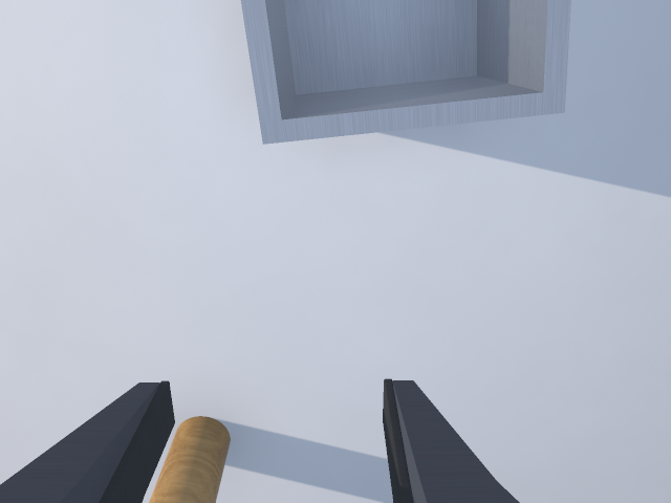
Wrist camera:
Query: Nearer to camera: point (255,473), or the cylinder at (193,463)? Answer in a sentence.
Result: Of point (255,473) and the cylinder at (193,463), the one in front from the camera's view is the cylinder at (193,463).
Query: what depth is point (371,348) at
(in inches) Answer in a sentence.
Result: Point (371,348) has a depth from the camera of 11.9in.
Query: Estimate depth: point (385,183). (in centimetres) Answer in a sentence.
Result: Relative to the camera, point (385,183) sits at a depth of 26.5cm.
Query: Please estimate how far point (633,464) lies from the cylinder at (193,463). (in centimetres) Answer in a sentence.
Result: The distance of point (633,464) from the cylinder at (193,463) is about 27.3cm.
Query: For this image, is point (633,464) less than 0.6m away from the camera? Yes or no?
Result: Yes.
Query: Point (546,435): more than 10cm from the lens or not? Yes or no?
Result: Yes.
